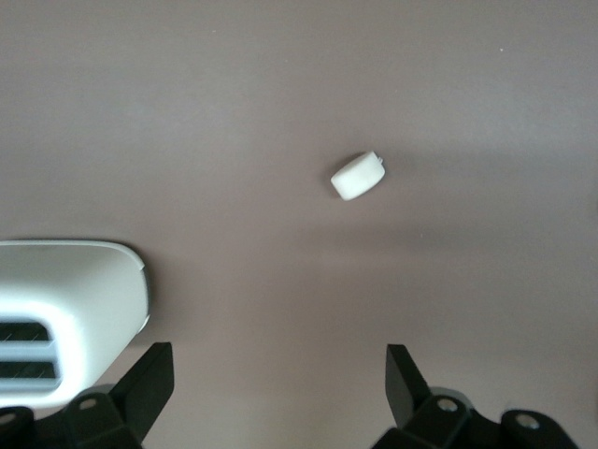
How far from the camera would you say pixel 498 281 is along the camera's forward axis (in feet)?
1.659

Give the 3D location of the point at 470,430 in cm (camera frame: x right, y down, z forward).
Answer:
(4.6, 5.5, 9.8)

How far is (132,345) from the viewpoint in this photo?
0.517m

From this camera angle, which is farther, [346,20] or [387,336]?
[387,336]

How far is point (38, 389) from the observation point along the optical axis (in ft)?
1.182

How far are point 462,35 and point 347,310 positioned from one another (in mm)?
377

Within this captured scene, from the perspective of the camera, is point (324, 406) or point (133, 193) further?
point (324, 406)

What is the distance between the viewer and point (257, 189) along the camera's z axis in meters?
0.467

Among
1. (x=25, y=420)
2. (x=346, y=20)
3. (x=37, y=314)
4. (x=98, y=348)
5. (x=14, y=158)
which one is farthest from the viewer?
(x=14, y=158)

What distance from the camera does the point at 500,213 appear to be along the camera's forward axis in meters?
0.482

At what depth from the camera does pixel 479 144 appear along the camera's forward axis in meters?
0.460

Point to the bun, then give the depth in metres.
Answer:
(359,177), 0.430 metres

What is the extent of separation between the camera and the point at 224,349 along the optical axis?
0.521 metres

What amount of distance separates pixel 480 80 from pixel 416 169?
0.427ft

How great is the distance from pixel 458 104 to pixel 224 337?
43.9 cm

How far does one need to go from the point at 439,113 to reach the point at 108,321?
454 mm

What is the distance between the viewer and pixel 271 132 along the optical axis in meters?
0.450

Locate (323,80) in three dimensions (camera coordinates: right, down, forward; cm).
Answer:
(2.6, -17.8, 43.7)
